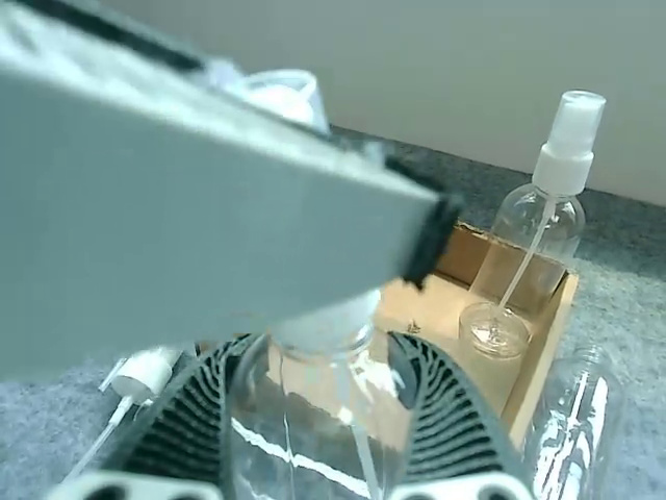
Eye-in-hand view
Query: What distance separates the spot at pixel (221, 410) from the spot at pixel (503, 441)?
(A) 5 cm
(B) 13 cm
(C) 20 cm
(D) 8 cm
Result: (A) 5 cm
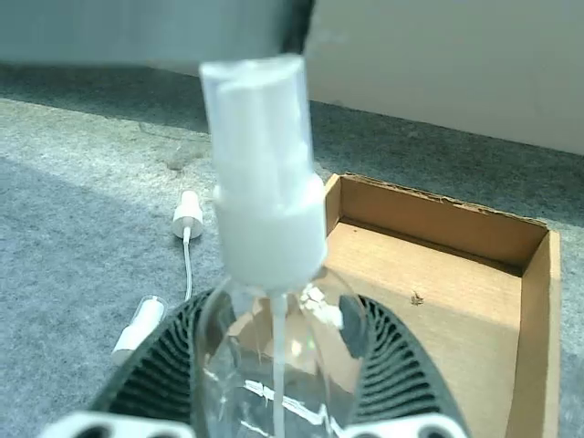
Query: What distance separates the spot at pixel (535, 40) from the spot at pixel (404, 353)?
(A) 26 cm
(B) 81 cm
(C) 55 cm
(D) 38 cm
Result: (D) 38 cm
